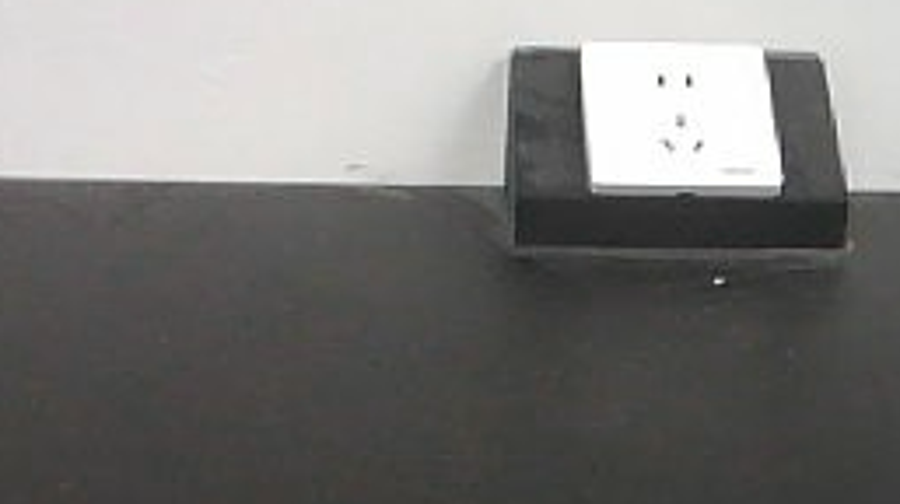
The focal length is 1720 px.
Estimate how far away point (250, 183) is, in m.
0.82
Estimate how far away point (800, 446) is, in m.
0.58
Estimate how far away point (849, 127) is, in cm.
82.8
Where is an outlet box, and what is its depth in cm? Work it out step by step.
Location: (681, 120)
Endpoints: (586, 119), (772, 119)
Span in the image = 772 - 586 = 186 px
Actual span ≈ 8.3 cm
Depth = focal length * actual span / span in the image = 1720 * 8.3 / 186 = 76.8 cm
